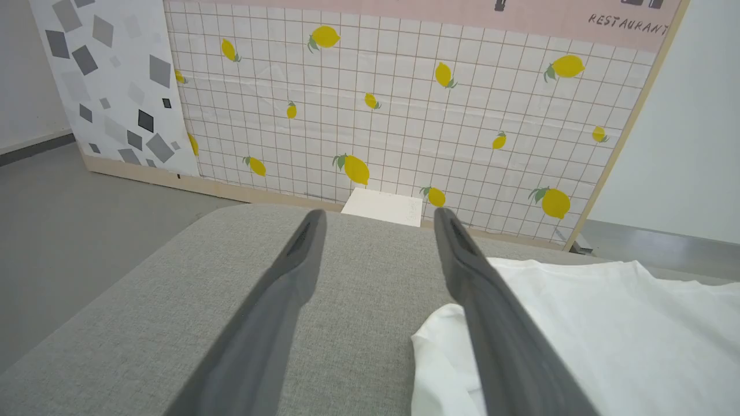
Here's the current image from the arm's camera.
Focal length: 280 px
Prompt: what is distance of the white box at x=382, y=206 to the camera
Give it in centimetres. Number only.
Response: 84.3

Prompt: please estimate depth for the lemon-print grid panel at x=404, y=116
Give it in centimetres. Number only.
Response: 79.1

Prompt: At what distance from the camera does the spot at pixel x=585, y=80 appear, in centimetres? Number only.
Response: 66.3

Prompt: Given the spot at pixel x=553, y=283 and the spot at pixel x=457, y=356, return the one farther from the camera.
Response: spot at pixel x=553, y=283

